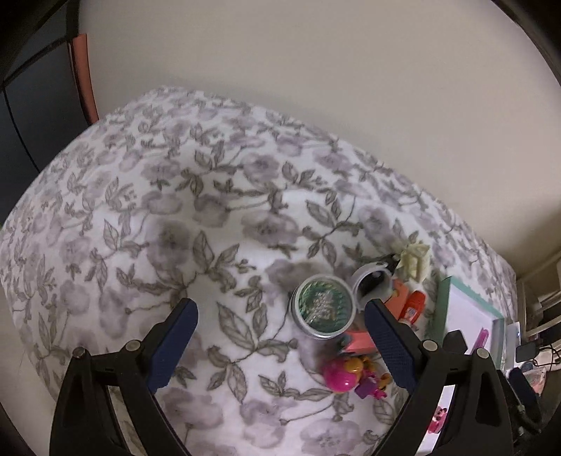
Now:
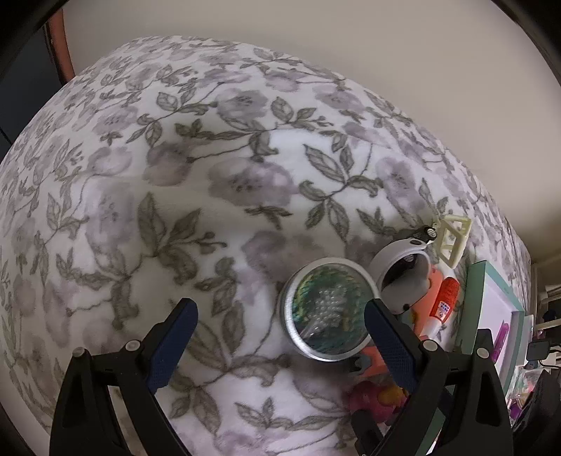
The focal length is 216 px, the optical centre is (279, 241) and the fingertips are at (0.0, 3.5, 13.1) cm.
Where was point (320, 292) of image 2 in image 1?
[316, 295]
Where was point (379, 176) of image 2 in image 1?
[360, 220]
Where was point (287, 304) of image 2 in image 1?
[295, 303]
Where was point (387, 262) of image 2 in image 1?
[359, 277]
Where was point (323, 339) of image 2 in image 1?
[319, 325]
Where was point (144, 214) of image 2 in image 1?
[199, 245]
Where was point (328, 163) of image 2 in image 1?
[322, 214]
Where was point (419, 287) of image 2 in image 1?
[385, 294]
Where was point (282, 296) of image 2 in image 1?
[292, 298]
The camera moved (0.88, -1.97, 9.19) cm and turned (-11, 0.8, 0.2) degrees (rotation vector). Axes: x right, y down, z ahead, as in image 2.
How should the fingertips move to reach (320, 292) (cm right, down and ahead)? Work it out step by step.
Same point in image 1: (316, 295)
Lens distortion: small
With the camera's turn undone = (316, 295) rotated by (11, -0.8, -0.2) degrees = (312, 252)
Parallax in y = 252 - 292 = -40 px
Pixels from centre = 252 - 241 = 11 px
Depth = (focal length · move down - pixels from centre · move ahead) / parallax = (216 · (-1.97) - 11 · 9.19) / (-40) = (-425.52 - 101.09) / (-40) = -526.61 / (-40) = 13.2 cm
Right of the camera ≈ 2.6 cm
Down from the camera ≈ 3.3 cm
Offset = (right, down, depth) - fingertips = (2.6, 3.3, 13.2) - (0.0, 3.5, 13.1) = (2.6, -0.2, 0.1) cm
Between the fingers? maybe
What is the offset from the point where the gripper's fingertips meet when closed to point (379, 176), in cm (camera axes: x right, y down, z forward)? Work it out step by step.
Same point in image 1: (360, 220)
Lens distortion: too large to triangulate
Depth ≈ 21.3 cm
Right of the camera ≈ 11.1 cm
Down from the camera ≈ -7.1 cm
Offset = (right, down, depth) - fingertips = (11.1, -7.1, 21.3) - (0.0, 3.5, 13.1) = (11.1, -10.6, 8.2) cm
Between the fingers? no
